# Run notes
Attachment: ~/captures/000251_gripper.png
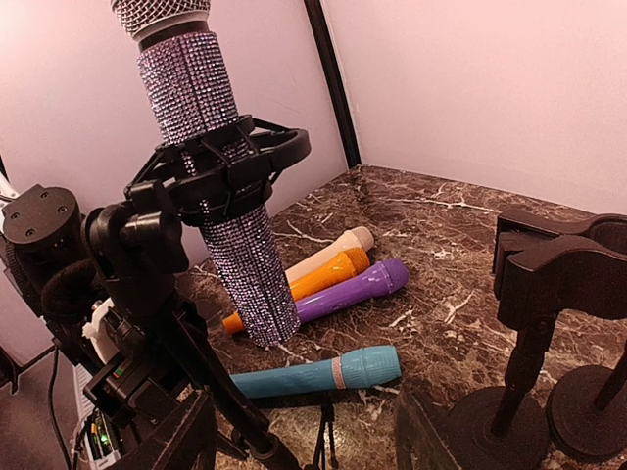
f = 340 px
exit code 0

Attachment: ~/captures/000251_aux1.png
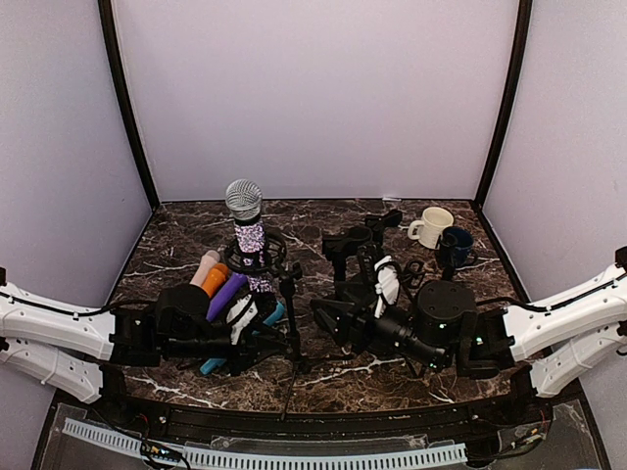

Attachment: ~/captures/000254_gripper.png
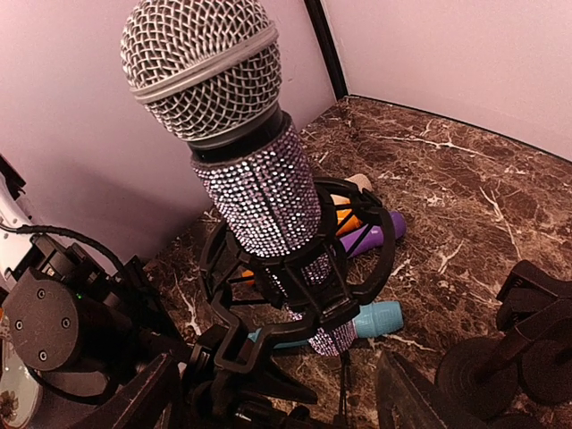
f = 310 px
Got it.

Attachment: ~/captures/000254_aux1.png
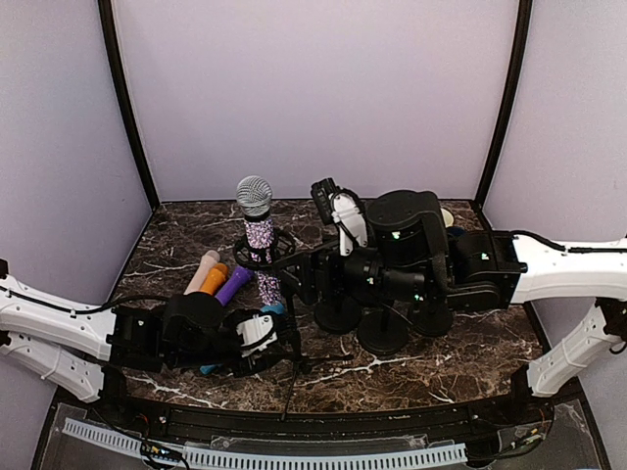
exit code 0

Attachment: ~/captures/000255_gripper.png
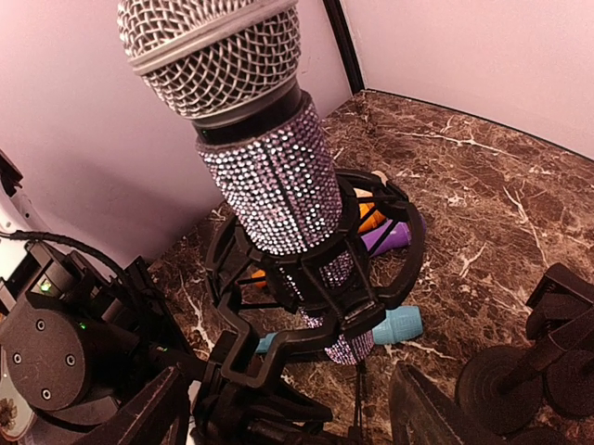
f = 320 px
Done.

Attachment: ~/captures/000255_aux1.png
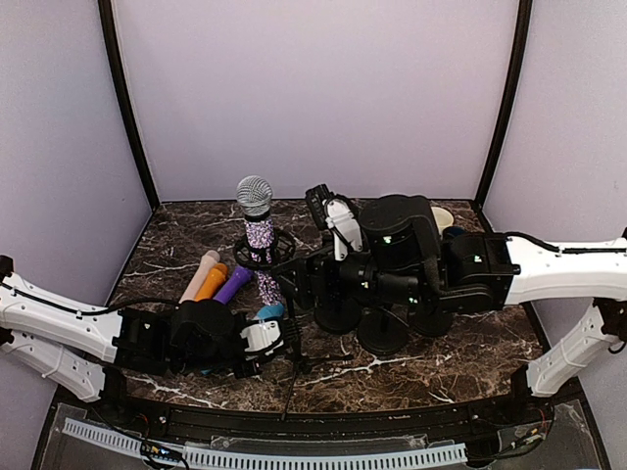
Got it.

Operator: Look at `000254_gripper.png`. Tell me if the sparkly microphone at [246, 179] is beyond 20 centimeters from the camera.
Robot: no
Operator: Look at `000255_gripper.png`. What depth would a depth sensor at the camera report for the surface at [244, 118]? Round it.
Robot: around 8 centimeters
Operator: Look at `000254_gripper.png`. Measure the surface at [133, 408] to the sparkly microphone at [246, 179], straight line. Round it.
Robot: around 8 centimeters
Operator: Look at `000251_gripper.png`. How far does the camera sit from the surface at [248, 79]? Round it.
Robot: around 70 centimeters
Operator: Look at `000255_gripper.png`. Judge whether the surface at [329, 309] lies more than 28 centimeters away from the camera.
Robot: no
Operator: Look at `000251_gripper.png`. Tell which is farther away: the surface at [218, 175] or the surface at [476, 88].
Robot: the surface at [476, 88]
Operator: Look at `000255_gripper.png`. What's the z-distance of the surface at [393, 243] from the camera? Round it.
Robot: around 44 centimeters
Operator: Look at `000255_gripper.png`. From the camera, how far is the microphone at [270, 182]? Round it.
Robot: around 9 centimeters
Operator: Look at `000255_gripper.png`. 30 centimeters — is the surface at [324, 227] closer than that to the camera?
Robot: yes
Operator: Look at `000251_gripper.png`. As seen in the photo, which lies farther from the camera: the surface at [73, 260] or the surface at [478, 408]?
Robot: the surface at [478, 408]
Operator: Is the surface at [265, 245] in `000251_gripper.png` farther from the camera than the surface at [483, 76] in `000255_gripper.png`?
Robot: no
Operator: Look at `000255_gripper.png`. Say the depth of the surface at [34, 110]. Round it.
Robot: around 40 centimeters
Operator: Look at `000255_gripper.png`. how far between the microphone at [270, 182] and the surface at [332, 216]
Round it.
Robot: around 3 centimeters
